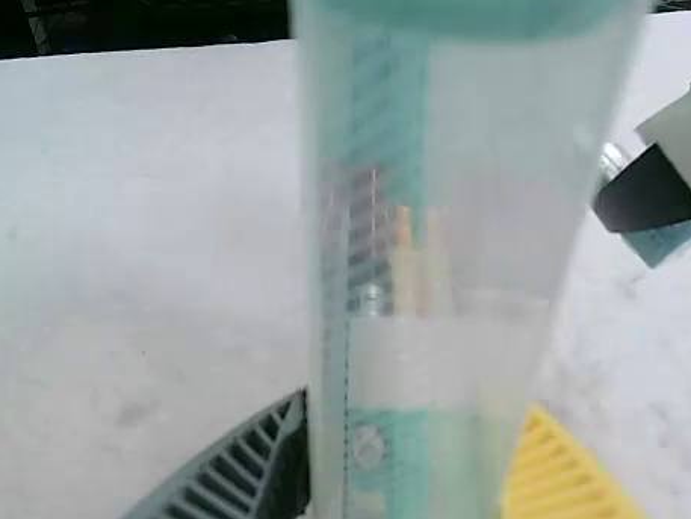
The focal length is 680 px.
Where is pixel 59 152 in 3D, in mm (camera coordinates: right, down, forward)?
(-157, -59, 382)

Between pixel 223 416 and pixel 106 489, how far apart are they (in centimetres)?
4.9

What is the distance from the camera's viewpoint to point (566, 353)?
0.974 feet

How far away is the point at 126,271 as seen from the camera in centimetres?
32.1

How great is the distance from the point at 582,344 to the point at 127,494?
0.20m

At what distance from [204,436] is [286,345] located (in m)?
0.05

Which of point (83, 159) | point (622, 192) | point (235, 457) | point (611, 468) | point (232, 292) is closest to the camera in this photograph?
point (235, 457)

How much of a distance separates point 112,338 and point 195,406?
52 mm

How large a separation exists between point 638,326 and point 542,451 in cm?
21.6

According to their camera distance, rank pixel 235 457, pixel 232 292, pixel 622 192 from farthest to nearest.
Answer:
pixel 232 292 > pixel 622 192 > pixel 235 457

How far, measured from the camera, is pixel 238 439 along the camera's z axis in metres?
0.12

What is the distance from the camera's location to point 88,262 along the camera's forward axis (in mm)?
325

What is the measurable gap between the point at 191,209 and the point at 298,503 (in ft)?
0.84

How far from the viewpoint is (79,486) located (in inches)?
9.72

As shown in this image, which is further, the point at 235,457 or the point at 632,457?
the point at 632,457

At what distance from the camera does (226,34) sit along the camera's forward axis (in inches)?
32.22

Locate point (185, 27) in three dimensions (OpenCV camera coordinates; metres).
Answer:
(-0.190, -0.274, 0.823)

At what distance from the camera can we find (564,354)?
29.6 centimetres

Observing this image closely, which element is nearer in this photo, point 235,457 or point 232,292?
point 235,457

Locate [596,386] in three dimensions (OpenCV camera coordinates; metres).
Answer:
(0.106, 0.053, 0.285)

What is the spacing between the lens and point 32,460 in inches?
9.98

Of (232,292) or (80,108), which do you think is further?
(80,108)

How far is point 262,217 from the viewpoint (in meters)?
0.35
